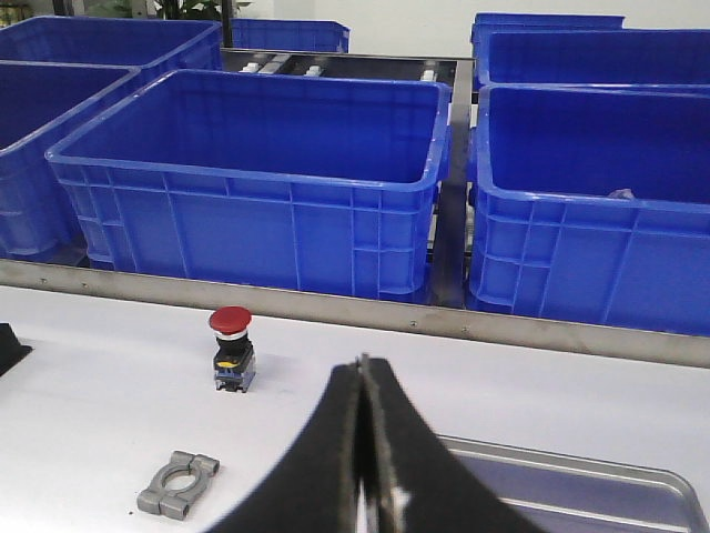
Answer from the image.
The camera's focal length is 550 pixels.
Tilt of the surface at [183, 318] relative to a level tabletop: 0°
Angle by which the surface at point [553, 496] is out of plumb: 89°
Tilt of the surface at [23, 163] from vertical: 9°
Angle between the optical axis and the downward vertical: 61°
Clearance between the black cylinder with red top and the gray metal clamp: 8.3 cm
